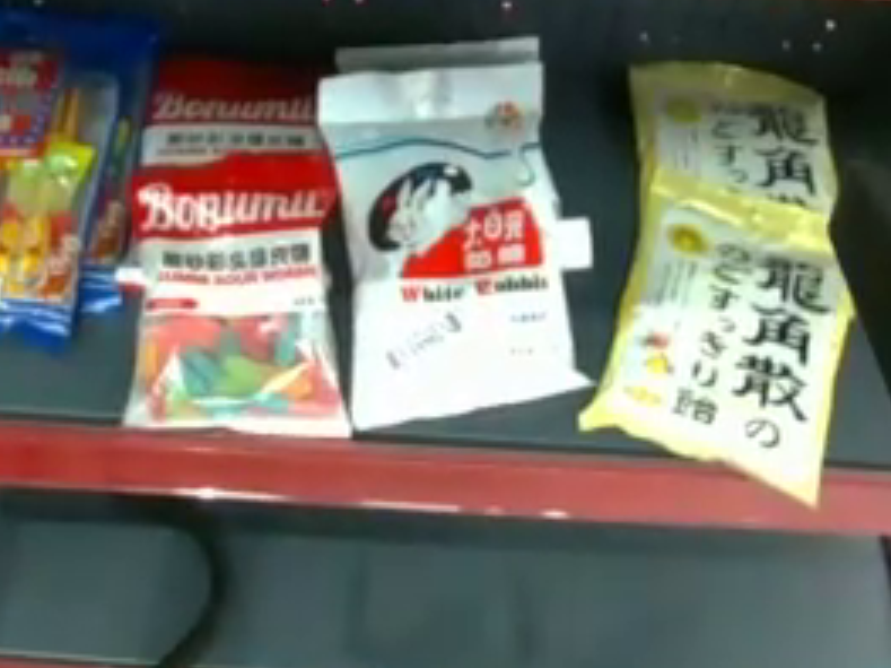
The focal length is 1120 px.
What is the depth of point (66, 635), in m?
0.95
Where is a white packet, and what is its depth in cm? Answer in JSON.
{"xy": [431, 133], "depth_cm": 68.3}
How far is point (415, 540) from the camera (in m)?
1.00
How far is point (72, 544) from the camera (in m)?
0.99
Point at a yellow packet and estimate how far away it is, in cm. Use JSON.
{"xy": [733, 320], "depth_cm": 65.8}
